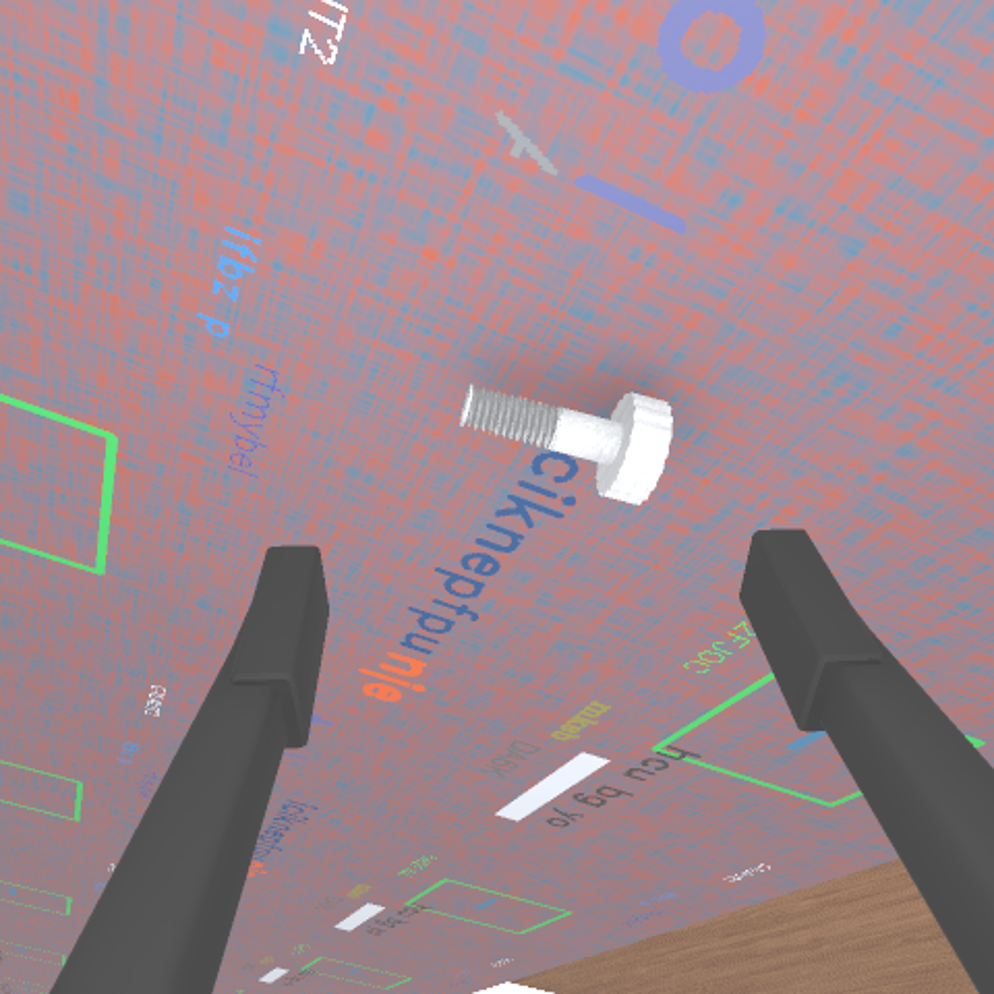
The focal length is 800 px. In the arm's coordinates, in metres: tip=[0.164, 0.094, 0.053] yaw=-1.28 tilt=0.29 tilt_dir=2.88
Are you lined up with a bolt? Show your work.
Bolt: at (611, 444)
Going straight down, the gripper lands at: (553, 356)
Gap right in the picture ~ 0.011 m
Gap up in the picture ~ -0.008 m
Picture right, in the arm's axes = (cos(yaw), sin(yaw)) = (cos(-1.28), sin(-1.28)) = (0.287, -0.958)
Picture up, in the arm's axes = (-sin(yaw), cos(yaw)) = (0.958, 0.287)
Move = gap right * picture right + gap up * picture up = 0.011 * (0.287, -0.958) + (-0.008) * (0.958, 0.287) = (-0.005, -0.013) m
New position = tip + move = (0.164, 0.094) + (-0.005, -0.013) = (0.159, 0.081) m
Distance to move = sqrt((-0.005)**2 + (-0.013)**2) = 0.014 m
Lined up (within 0.02 m)? 0.014 < 0.02, so yes
